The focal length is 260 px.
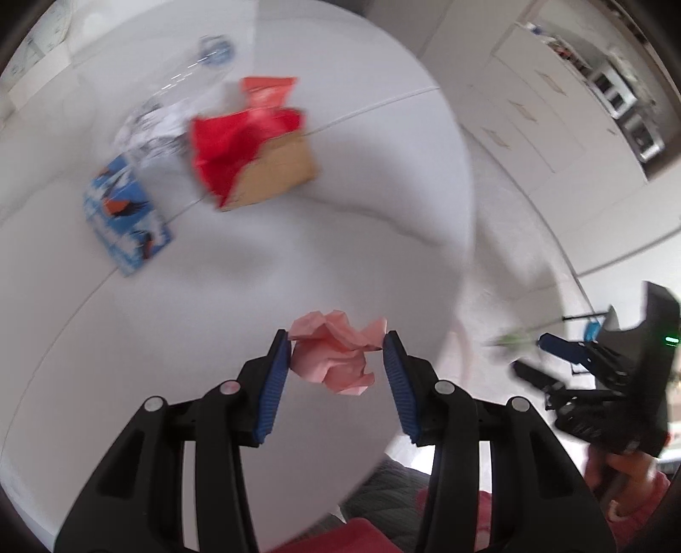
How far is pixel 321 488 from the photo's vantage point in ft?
0.47

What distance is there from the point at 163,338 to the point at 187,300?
1.26 inches

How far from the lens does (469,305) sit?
1090 millimetres

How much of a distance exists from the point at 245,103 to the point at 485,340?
125.6 centimetres

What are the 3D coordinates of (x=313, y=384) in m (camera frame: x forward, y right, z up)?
(0.164, -0.014, -0.070)

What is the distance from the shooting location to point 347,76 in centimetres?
26.5

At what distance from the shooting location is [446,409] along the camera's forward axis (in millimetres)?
64

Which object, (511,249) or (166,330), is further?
(511,249)

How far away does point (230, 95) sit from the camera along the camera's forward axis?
0.22 metres

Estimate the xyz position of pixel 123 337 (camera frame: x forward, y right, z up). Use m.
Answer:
(0.139, -0.151, -0.042)

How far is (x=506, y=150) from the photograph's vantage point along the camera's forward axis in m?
1.34

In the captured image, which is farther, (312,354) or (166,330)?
(166,330)

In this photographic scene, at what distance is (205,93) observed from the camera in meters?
0.21

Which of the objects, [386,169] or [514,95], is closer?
[386,169]

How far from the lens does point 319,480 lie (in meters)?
0.14

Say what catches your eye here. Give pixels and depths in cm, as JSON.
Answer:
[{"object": "wrapper", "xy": [238, 148], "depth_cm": 16.9}, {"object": "white table", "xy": [128, 383], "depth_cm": 13.1}, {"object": "cardboard", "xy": [281, 172], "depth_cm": 16.0}, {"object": "carton", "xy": [125, 213], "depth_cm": 14.5}, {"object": "pink paper ball", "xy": [336, 353], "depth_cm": 11.1}]

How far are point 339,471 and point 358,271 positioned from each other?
5.83 inches

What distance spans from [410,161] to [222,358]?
24.2cm
